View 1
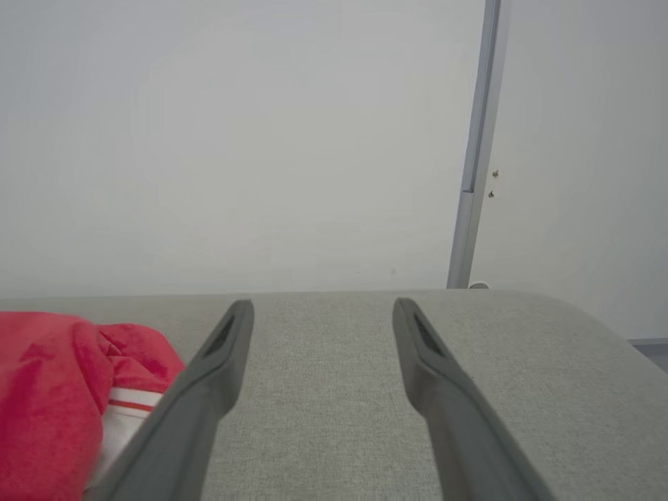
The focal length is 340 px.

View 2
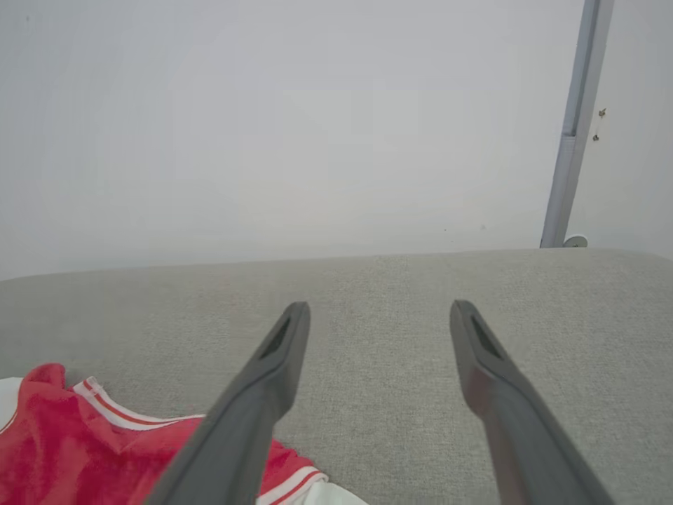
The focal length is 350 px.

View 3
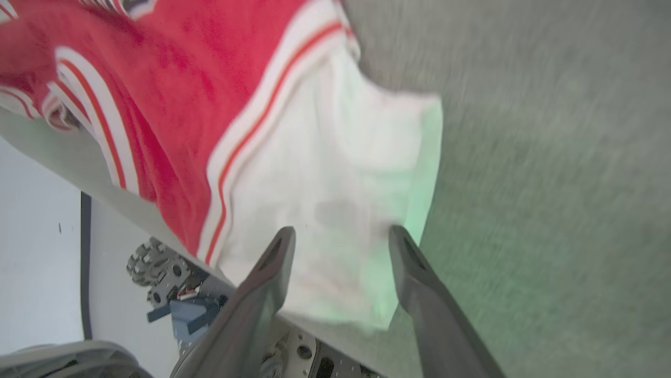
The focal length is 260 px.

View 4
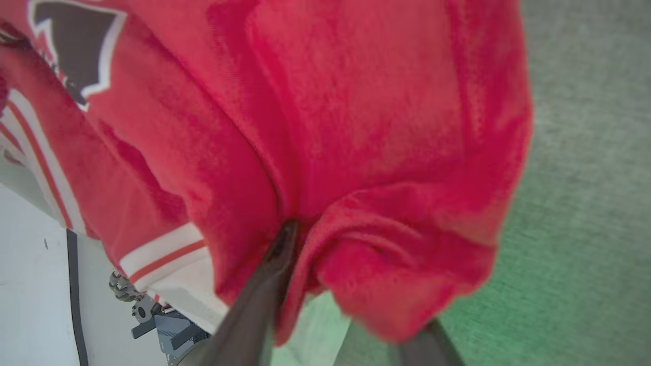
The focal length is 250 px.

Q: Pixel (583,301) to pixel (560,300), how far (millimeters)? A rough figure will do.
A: 5mm
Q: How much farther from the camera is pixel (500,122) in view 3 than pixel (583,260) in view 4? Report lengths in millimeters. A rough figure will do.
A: 23mm
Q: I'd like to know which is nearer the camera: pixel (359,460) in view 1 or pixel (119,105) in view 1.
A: Pixel (359,460) in view 1
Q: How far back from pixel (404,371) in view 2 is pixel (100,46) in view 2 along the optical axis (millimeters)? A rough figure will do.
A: 226mm
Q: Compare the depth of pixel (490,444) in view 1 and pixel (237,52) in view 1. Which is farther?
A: Pixel (237,52) in view 1
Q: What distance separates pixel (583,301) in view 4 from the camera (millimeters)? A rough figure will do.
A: 67mm
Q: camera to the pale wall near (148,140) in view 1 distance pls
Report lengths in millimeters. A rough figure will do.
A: 515mm
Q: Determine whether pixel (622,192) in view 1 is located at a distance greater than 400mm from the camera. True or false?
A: True
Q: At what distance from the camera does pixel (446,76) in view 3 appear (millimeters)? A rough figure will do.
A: 92mm
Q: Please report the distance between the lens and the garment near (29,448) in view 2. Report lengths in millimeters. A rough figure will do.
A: 270mm
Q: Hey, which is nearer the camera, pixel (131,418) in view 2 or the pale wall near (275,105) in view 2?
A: Pixel (131,418) in view 2
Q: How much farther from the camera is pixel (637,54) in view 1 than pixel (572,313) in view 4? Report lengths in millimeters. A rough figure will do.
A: 495mm
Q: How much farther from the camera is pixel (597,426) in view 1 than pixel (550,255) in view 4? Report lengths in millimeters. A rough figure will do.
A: 193mm
